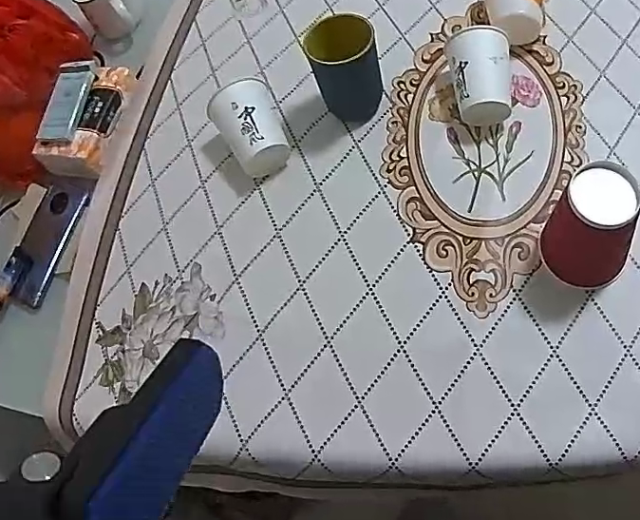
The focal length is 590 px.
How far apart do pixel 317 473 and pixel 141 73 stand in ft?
1.744

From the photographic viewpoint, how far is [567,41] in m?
0.586

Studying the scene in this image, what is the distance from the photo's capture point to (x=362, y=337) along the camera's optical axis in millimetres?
516

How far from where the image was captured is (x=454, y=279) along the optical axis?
51.5cm

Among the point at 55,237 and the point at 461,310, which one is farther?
the point at 55,237

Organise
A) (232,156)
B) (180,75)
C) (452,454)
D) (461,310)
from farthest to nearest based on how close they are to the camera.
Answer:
(180,75), (232,156), (461,310), (452,454)

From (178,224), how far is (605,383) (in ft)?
1.459

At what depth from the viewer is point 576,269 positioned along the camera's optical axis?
1.508 ft

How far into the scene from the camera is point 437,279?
519mm

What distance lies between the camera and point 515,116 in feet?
1.850

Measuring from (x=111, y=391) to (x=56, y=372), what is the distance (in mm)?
77

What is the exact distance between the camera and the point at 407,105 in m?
0.599

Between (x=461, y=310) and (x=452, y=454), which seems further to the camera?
(x=461, y=310)

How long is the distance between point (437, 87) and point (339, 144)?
12.4 centimetres

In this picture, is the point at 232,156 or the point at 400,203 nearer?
the point at 400,203

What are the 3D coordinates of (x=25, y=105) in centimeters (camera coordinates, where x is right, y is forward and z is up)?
(-38.1, 65.0, 17.4)

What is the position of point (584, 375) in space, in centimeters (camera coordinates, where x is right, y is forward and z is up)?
(21.8, 45.2, -10.4)

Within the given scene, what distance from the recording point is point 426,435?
0.467 meters

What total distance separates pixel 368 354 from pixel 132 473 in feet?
1.408

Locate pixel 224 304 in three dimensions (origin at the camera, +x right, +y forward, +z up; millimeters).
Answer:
(-93, 560, -44)

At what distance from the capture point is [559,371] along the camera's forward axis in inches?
18.08

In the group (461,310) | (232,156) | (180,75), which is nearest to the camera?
(461,310)

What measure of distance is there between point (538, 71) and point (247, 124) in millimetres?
320
